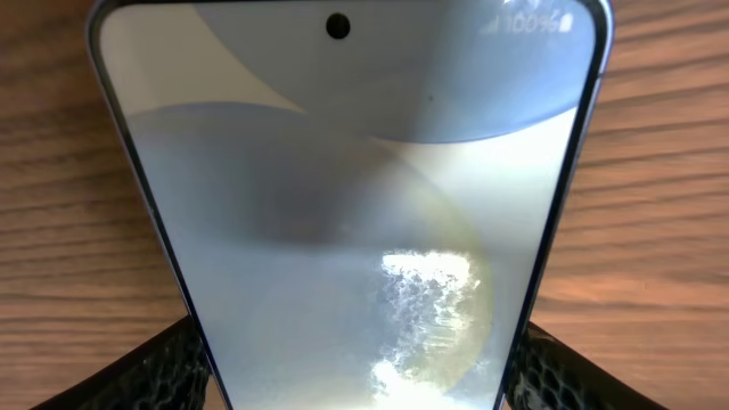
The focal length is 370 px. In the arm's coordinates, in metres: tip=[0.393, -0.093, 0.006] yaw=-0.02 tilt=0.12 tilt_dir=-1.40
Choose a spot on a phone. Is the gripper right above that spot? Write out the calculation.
Phone: pixel (353, 130)
Spot straight below the gripper: (361, 336)
Error right in the image: about -0.001 m
Error up in the image: about 0.057 m
Image right, in the arm's axes = (cos(yaw), sin(yaw)) = (cos(-0.02), sin(-0.02)) = (1.000, -0.020)
Image up, in the arm's axes = (-sin(yaw), cos(yaw)) = (0.020, 1.000)
Move = error right * image right + error up * image up = -0.001 * (1.000, -0.020) + 0.057 * (0.020, 1.000) = (0.000, 0.057) m
New position = tip + move = (0.393, -0.093) + (0.000, 0.057) = (0.393, -0.036) m
Length of the move = sqrt(0.000^2 + 0.057^2) = 0.057 m
Lined up (within 0.02 m)? 0.057 >= 0.02, so no
